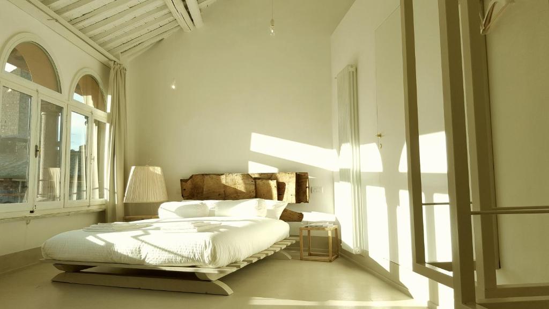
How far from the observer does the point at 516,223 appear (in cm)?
201

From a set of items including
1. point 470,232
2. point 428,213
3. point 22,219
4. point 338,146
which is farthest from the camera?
point 338,146

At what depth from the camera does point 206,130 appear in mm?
6512

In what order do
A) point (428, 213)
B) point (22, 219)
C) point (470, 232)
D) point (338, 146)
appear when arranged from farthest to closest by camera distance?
point (338, 146) > point (22, 219) > point (428, 213) > point (470, 232)

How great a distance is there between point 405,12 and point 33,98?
14.9ft

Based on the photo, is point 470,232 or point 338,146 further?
point 338,146

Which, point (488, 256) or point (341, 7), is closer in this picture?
point (488, 256)

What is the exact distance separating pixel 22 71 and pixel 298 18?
394 centimetres

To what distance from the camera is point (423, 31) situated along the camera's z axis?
3.05m

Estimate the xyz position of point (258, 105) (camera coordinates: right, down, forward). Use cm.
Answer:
(-25, -77, 640)

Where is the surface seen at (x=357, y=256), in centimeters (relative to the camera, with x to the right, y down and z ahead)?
(103, 126, 498)

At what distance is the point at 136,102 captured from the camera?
6.74 meters

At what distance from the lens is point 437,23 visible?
282 centimetres

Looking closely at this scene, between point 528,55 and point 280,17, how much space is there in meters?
5.01

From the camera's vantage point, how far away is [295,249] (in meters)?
6.04

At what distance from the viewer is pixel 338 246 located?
18.7ft

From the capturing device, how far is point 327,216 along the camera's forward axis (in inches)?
239

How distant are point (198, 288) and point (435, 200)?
6.74 feet

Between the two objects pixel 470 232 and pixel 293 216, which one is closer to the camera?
pixel 470 232

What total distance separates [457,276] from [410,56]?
0.87m

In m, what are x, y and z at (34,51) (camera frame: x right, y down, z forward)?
(-2.86, -1.22, 4.80)

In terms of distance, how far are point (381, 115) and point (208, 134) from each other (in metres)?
3.27

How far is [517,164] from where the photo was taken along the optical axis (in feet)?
6.59
